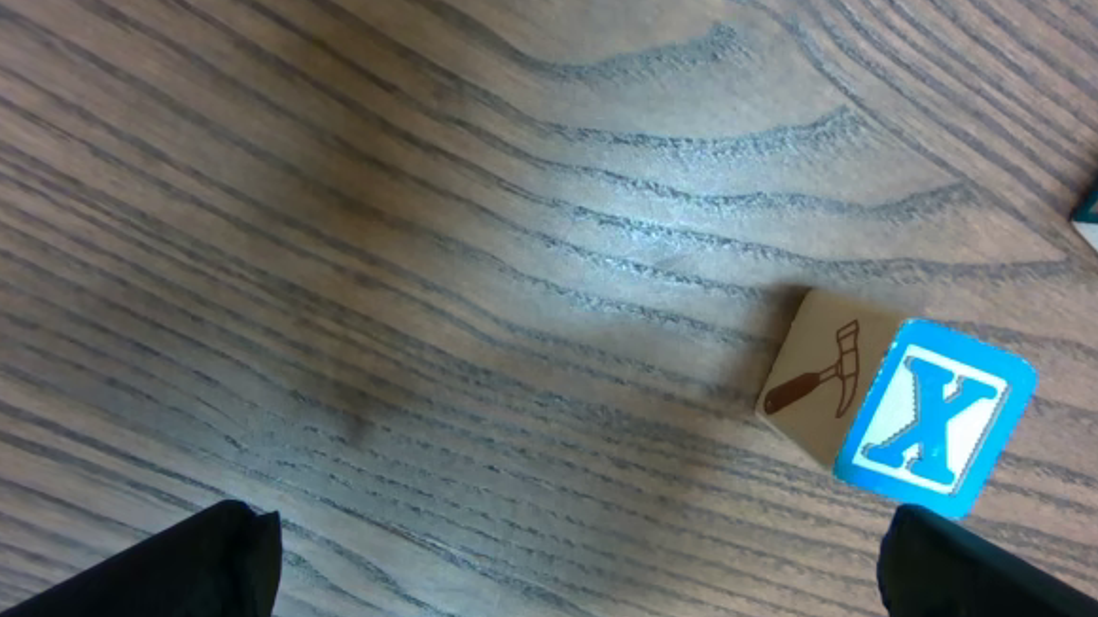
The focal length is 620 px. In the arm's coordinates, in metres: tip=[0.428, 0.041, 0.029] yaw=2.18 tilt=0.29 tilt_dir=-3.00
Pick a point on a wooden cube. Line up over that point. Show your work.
Wooden cube: pixel (898, 396)
Spot straight below the gripper: (529, 446)
Error right in the picture ≈ 0.061 m
Error up in the picture ≈ 0.019 m
Picture right, in the arm's axes = (cos(yaw), sin(yaw)) = (cos(2.18), sin(2.18)) = (-0.572, 0.820)
Picture up, in the arm's axes = (-sin(yaw), cos(yaw)) = (-0.820, -0.572)
Move = error right · picture right + error up · picture up = 0.061 · (-0.572, 0.820) + 0.019 · (-0.820, -0.572) = (-0.050, 0.039) m
Goal = tip + move = (0.428, 0.041) + (-0.050, 0.039) = (0.378, 0.080) m
Distance to move = √((-0.050)² + 0.039²) = 0.063 m
Lined up before moving (within 0.02 m)? 0.063 ≥ 0.02, so no
